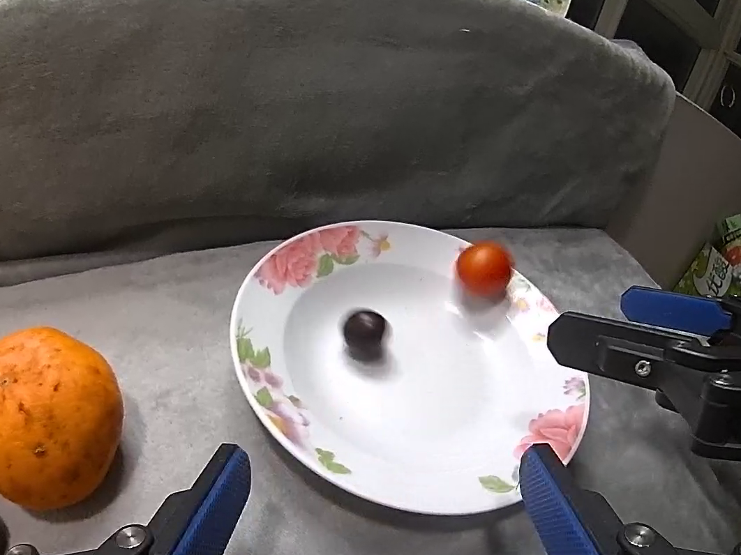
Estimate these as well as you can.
Question: Numbering the items starting from the image's left edge, which gets number 1, the dark plum or the red tomato at 485,268?
Answer: the dark plum

Question: Suppose a light puff of air blows the red tomato at 485,268 slightly toward the camera's right. Do the red tomato at 485,268 and the dark plum end up further apart or closer together?
Answer: further apart

Question: Which direction of camera yaw, left or right, would take the big grey cushion at 255,95 farther from the middle of the image?
Answer: right

Question: In standard image coordinates, is the x value of the big grey cushion at 255,95 greater than half the image width?
Answer: no

